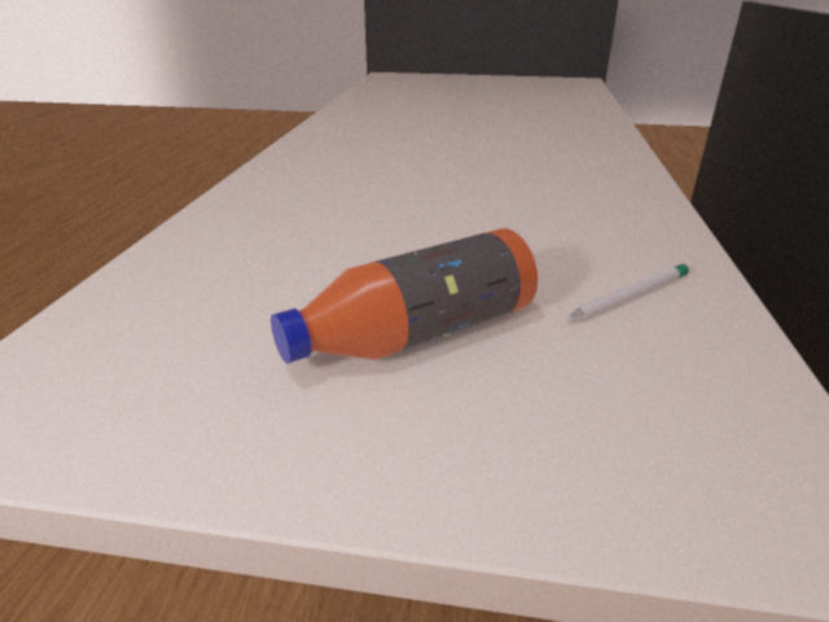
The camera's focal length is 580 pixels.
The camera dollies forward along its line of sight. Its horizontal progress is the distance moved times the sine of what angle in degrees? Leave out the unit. 59
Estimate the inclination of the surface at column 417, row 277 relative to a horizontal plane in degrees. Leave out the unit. 34
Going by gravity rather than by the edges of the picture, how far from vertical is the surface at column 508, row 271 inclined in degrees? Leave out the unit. 31
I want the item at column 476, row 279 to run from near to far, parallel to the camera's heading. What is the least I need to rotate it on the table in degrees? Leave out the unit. 58
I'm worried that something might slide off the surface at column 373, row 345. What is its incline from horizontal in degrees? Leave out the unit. 78
